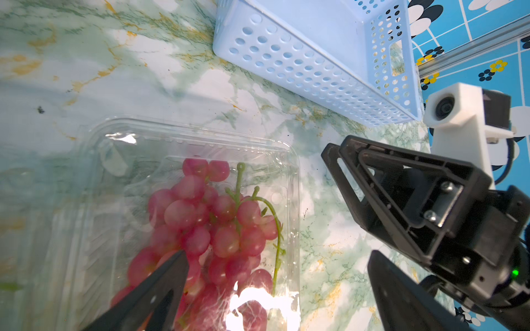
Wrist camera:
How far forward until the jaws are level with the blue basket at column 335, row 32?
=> Approximately 34.1 cm.
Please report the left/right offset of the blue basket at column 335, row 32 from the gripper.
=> 11.5 cm right or so.
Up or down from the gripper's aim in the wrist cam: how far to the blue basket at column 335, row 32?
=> About 12.3 cm up.
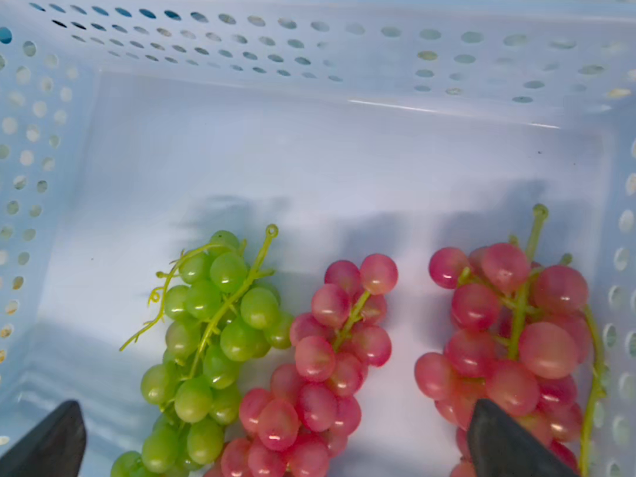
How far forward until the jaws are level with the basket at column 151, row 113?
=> Approximately 19.2 cm.
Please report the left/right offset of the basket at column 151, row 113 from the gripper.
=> 7.7 cm left or so.
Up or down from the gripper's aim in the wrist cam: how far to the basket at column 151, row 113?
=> About 1.9 cm up.
